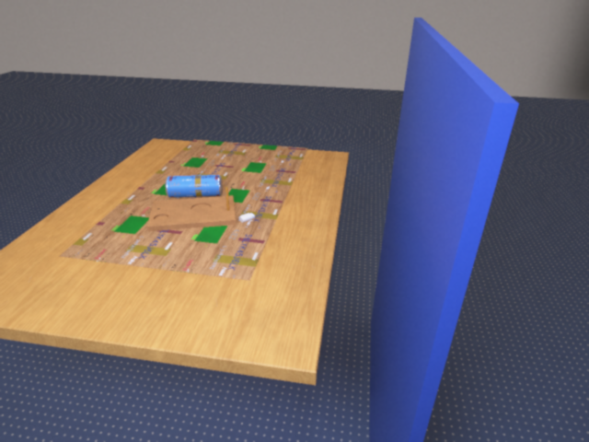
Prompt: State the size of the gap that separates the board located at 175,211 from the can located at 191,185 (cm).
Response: ~1 centimetre

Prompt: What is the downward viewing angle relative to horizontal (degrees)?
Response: ~30 deg

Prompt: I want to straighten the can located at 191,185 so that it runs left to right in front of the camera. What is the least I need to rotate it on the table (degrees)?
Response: ~5 deg

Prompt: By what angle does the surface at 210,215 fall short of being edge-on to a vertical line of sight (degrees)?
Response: ~87 deg

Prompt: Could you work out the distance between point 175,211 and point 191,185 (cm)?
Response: ~9 centimetres

